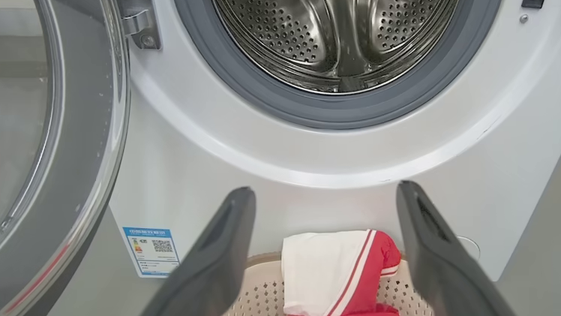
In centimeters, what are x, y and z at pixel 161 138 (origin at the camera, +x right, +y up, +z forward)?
(-13.2, 2.3, 43.7)

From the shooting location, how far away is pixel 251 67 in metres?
0.403

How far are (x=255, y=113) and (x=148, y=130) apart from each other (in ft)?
0.388

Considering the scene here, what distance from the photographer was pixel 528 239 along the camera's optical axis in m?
0.625

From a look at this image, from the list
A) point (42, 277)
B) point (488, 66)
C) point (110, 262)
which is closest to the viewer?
point (42, 277)

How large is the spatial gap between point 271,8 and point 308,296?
1.504 feet

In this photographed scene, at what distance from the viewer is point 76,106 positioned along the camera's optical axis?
26.8 cm

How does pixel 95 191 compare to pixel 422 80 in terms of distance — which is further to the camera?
pixel 422 80

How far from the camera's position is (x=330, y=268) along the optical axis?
467 mm

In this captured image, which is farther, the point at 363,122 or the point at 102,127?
the point at 363,122

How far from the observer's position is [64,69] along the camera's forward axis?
0.263m

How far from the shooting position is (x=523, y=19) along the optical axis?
33.0 centimetres

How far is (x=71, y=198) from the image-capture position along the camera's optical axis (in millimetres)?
250

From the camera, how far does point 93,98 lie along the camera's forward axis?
0.258 meters

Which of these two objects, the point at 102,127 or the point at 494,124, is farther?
the point at 494,124

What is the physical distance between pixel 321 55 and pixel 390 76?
288mm

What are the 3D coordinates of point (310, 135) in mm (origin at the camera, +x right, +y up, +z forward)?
(37, 27, 441)

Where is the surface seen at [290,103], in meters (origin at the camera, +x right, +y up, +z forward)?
(0.012, 0.062, 0.419)

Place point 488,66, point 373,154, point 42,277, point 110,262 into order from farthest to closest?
point 110,262, point 373,154, point 488,66, point 42,277

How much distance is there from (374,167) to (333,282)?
0.152m

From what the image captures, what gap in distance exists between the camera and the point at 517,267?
0.583 meters

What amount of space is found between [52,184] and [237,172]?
21.6 centimetres

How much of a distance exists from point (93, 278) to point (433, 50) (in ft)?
2.002
